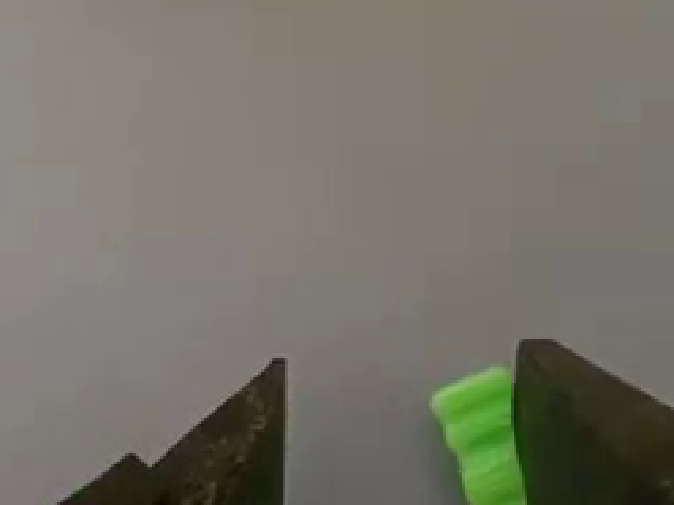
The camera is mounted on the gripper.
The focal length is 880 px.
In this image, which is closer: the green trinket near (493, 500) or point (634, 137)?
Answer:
the green trinket near (493, 500)
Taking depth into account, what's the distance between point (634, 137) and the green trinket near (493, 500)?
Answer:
around 61 mm
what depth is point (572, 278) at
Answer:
around 133 mm
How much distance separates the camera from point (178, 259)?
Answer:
around 134 mm
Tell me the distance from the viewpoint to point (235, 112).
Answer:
around 142 mm
